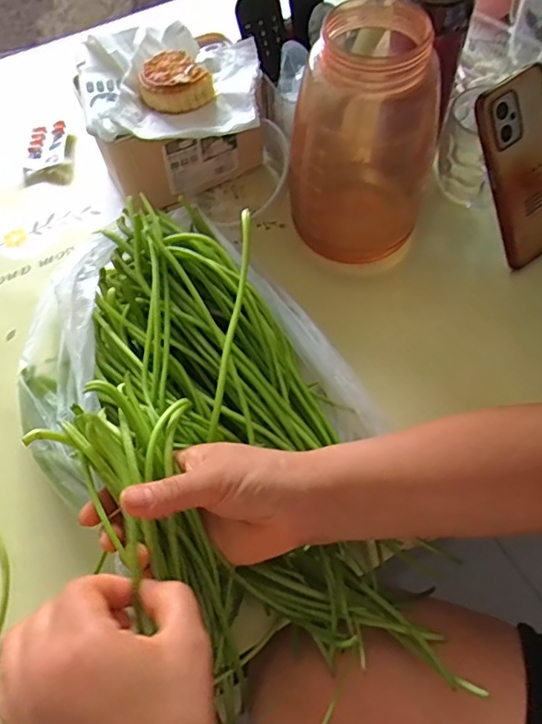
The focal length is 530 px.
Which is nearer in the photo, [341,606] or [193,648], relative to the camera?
[193,648]

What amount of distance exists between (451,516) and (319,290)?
25.6 cm

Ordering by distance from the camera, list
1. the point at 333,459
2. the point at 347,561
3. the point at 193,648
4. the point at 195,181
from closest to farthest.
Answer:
the point at 193,648 → the point at 333,459 → the point at 347,561 → the point at 195,181

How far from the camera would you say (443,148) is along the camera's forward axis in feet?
1.675

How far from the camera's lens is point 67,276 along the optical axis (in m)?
0.422

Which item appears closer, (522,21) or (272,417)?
(272,417)

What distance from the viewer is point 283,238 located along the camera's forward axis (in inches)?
20.99

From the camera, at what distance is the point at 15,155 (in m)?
0.608

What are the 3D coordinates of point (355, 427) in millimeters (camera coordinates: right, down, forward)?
(67, 52, 422)

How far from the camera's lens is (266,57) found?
0.524 m

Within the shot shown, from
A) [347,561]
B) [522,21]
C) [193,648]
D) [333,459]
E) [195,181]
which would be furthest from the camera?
[522,21]

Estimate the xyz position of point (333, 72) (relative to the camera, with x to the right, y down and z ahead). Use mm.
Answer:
(46, -211, 384)

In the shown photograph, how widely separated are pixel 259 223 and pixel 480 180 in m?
0.217

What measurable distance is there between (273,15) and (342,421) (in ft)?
1.288

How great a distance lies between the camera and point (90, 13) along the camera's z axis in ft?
3.482

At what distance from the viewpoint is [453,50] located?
444 mm

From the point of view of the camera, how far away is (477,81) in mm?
601

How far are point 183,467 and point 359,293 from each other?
249 mm

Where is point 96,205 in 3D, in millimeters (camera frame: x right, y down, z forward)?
(-187, -168, 573)

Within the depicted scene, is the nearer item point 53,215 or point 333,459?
point 333,459

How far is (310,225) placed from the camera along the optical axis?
1.577 feet

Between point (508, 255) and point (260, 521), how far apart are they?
0.353m

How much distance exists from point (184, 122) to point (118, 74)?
0.080 metres
